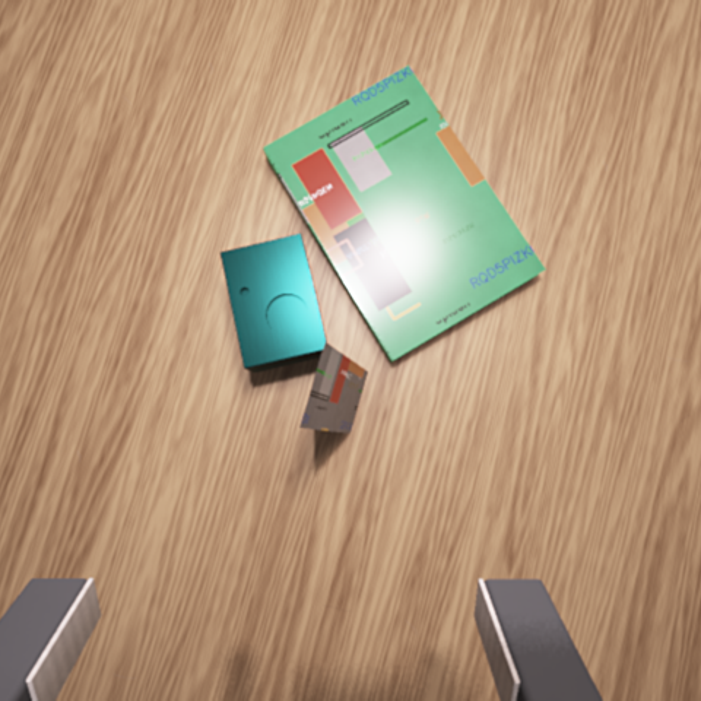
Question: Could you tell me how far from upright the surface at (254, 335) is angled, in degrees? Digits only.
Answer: 90

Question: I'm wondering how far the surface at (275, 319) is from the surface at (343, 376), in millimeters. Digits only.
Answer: 61

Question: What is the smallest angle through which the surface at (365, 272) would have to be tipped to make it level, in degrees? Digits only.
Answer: 0

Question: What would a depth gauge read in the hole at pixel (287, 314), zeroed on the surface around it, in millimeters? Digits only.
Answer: 3

